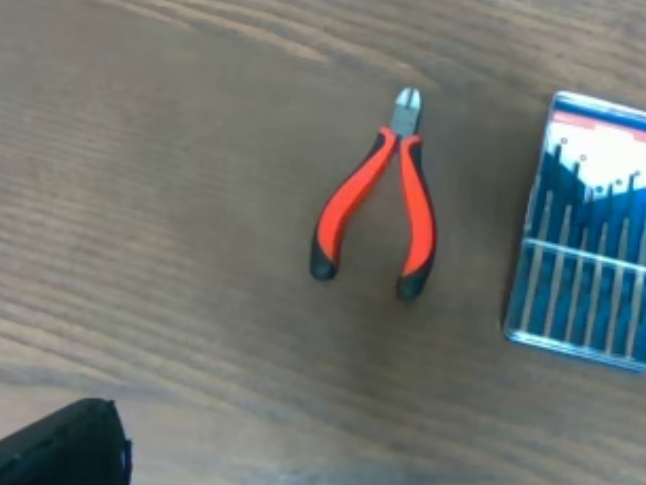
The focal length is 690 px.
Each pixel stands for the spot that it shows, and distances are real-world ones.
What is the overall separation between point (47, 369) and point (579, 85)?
0.288 metres

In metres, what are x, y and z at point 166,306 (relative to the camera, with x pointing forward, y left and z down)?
(0.329, 0.067, 0.028)

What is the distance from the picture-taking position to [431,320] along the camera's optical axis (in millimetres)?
315

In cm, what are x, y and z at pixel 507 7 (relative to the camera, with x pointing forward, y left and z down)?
(37.3, -10.4, -13.4)

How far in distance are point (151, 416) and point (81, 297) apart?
0.209 feet

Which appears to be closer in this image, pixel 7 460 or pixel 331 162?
pixel 7 460

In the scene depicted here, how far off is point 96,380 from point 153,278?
0.048 meters

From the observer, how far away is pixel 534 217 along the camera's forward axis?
1.047 feet

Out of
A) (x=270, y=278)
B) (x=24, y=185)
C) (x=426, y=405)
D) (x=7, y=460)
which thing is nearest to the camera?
(x=7, y=460)

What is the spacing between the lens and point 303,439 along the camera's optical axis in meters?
0.303

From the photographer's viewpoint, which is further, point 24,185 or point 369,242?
point 24,185

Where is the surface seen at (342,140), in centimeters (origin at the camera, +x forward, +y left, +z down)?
(35.1, -1.1, -5.2)

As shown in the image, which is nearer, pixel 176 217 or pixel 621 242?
pixel 621 242

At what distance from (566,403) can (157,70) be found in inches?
10.31

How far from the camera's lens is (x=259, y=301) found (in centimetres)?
32.6

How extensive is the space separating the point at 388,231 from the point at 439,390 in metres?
0.078

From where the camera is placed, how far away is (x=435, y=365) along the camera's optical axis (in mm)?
308

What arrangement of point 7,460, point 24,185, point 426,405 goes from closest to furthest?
point 7,460
point 426,405
point 24,185

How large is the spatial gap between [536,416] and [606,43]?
0.686 feet

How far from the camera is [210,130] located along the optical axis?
0.359 meters

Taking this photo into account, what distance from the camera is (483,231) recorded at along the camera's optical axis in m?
0.328

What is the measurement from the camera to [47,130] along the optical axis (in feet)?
1.203

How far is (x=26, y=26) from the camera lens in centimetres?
39.1
